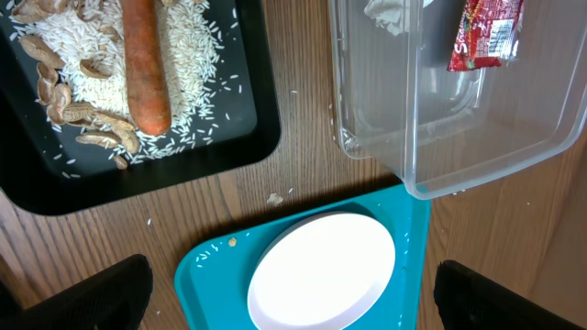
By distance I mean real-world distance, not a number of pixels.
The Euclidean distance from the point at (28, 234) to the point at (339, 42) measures 30.3cm.
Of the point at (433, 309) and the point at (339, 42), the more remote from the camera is the point at (433, 309).
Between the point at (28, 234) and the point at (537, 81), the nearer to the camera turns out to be the point at (28, 234).
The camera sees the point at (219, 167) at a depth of 24.3cm.
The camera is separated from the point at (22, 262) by 24.5cm.
